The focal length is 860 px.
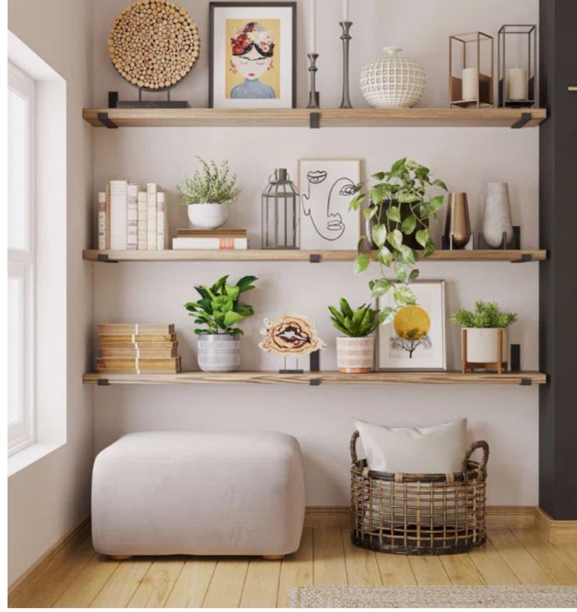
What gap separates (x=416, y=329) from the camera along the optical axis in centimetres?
385

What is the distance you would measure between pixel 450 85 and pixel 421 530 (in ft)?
6.23

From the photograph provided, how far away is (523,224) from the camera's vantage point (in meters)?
3.86

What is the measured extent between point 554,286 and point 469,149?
0.74 metres

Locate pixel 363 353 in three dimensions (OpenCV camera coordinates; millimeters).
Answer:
(322, 204, 3701)

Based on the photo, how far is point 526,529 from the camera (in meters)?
3.84

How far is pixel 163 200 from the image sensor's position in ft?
12.2

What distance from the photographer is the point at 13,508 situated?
2812mm

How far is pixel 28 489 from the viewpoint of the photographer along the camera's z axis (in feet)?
9.73

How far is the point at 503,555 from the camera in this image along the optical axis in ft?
11.3

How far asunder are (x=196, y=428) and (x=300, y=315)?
71cm

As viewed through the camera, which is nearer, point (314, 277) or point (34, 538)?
point (34, 538)

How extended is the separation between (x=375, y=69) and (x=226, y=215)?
89 centimetres

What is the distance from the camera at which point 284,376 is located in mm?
3670

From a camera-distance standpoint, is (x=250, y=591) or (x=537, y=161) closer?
(x=250, y=591)

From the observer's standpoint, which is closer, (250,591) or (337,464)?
(250,591)

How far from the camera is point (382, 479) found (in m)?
3.51

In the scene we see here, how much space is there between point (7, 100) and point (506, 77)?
2.09 metres

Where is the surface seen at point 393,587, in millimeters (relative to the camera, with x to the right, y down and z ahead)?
(368, 989, 3027)

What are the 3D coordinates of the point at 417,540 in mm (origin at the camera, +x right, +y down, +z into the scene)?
(517, 938, 3445)

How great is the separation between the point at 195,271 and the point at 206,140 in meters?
0.59
